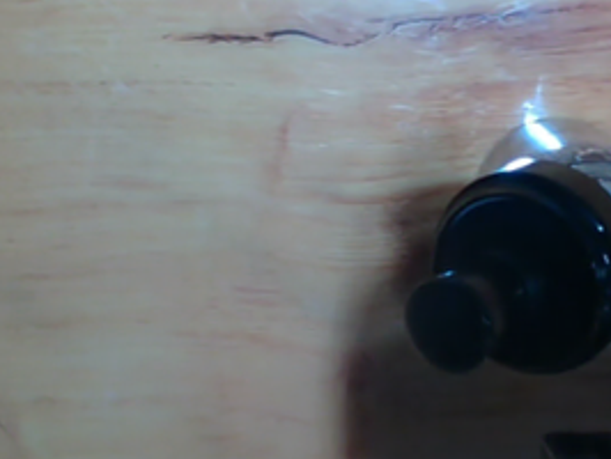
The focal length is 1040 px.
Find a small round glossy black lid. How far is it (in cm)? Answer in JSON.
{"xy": [527, 294], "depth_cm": 29.2}
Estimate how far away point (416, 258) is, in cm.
42.7
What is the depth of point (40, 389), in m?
0.442
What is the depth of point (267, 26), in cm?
40.9
